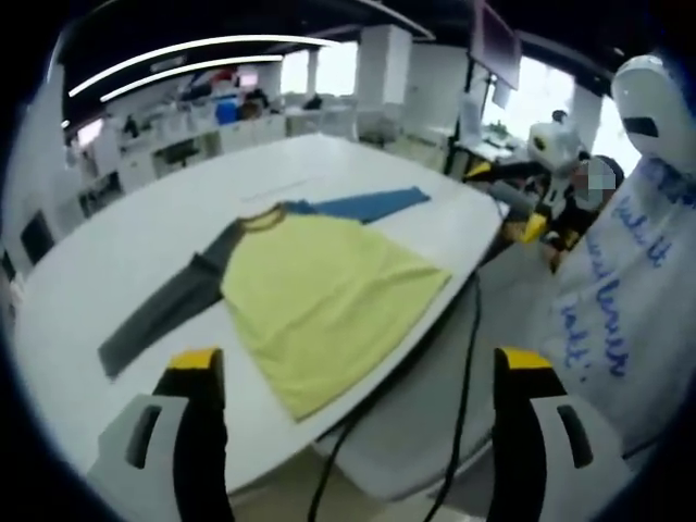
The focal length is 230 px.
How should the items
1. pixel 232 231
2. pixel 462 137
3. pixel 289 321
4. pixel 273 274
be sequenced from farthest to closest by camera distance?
pixel 462 137
pixel 232 231
pixel 273 274
pixel 289 321

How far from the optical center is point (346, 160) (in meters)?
0.908

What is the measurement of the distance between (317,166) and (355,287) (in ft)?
1.977

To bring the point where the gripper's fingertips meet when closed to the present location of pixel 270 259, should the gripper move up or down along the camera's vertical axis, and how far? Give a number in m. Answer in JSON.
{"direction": "up", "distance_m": 0.043}

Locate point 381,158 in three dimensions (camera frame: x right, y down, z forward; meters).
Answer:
(0.108, -0.438, 0.973)

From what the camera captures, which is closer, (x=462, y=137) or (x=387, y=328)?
(x=387, y=328)

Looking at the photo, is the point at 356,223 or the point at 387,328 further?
the point at 356,223

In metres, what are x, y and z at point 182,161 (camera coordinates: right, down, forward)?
(-2.358, -1.265, 2.254)

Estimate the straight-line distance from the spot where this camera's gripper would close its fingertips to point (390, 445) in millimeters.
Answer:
195

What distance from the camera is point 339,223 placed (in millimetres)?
530

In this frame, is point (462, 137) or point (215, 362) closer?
point (215, 362)

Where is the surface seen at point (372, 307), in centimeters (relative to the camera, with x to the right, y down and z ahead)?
(2.5, 8.3, 36.3)

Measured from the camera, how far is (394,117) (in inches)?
130.30

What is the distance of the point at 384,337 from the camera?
32.4cm

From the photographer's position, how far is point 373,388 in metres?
0.265

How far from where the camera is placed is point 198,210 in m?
0.548

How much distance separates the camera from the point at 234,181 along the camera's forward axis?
27.62 inches

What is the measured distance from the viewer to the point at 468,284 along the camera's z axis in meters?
0.436

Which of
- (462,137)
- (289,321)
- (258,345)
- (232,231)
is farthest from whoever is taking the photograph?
(462,137)

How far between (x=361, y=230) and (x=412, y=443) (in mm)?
422

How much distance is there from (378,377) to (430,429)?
101mm

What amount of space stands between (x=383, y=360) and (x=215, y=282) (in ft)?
1.040

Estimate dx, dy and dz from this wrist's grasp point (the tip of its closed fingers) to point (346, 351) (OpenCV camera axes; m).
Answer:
(-0.012, 0.083, 0.176)

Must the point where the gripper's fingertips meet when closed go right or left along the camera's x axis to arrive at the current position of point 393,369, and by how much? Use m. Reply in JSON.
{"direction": "right", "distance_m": 0.052}

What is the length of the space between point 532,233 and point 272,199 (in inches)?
24.02

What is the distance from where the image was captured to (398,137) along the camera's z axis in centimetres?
316.3

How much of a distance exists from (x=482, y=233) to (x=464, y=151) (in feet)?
1.597
